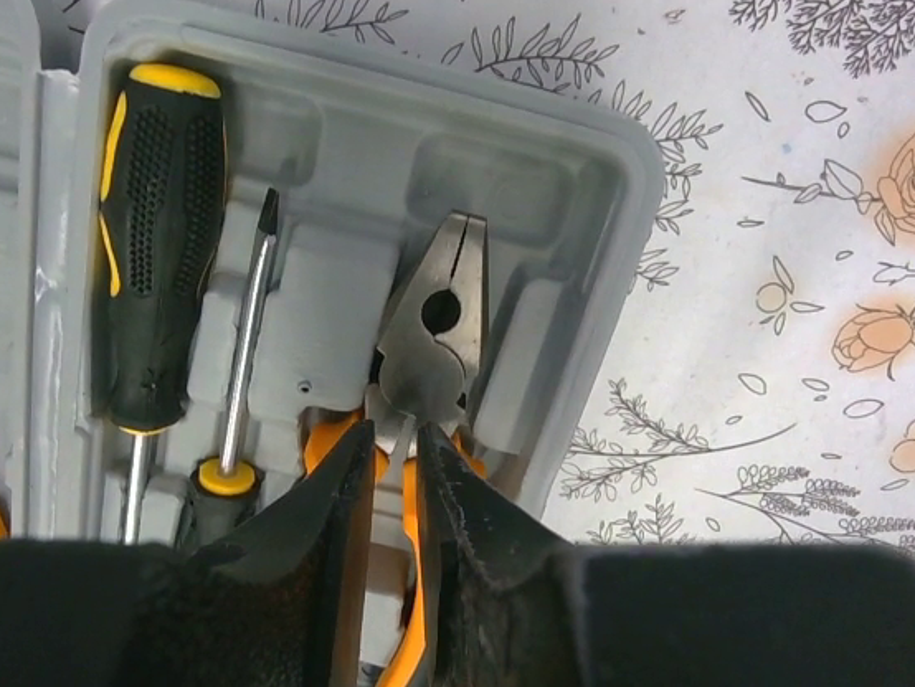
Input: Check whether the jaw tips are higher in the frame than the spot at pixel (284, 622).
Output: yes
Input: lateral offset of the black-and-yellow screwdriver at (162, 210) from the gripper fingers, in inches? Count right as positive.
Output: -1.9
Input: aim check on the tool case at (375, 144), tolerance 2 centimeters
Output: no
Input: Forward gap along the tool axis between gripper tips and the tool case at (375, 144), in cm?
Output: 5.1
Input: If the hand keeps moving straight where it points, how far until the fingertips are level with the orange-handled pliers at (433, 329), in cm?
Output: 1.8
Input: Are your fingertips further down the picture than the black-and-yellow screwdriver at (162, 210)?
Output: yes
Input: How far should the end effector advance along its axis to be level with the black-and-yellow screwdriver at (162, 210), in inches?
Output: 1.1
